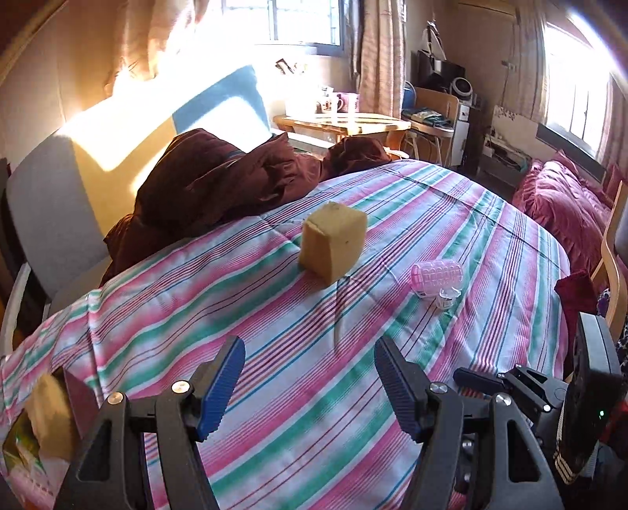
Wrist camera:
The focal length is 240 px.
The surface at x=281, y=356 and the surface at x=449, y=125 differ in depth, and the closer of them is the surface at x=281, y=356.
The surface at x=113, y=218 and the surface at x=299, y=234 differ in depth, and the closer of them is the surface at x=299, y=234.
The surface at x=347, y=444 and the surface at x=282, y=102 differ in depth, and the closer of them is the surface at x=347, y=444.
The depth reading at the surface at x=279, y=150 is 36 cm.
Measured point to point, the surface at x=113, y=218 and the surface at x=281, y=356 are 80 cm apart.
